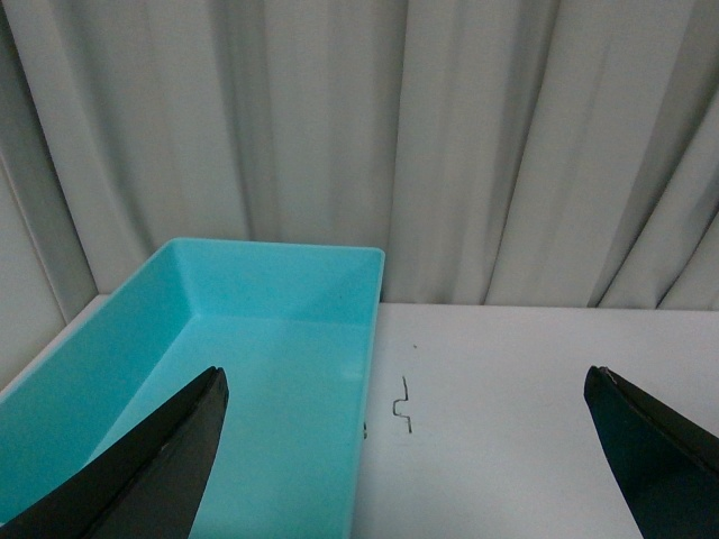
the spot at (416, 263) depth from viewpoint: 53.7 centimetres
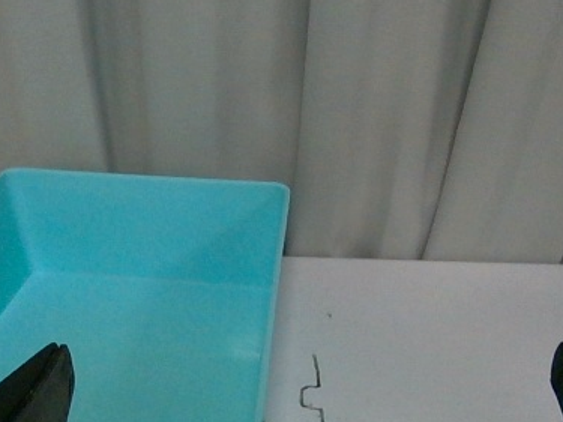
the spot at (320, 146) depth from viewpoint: 50.4 centimetres
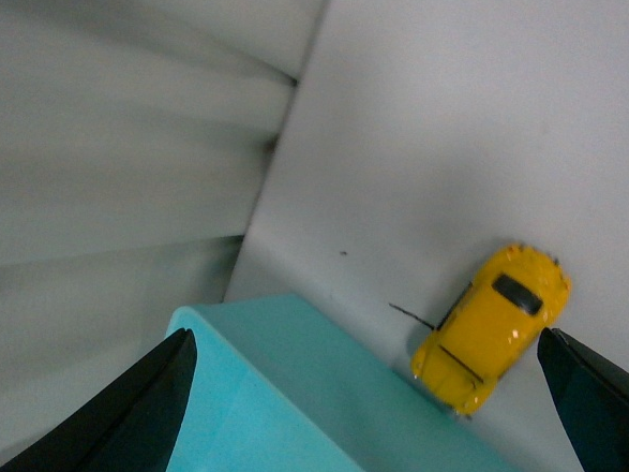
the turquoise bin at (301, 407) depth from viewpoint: 20.7 centimetres
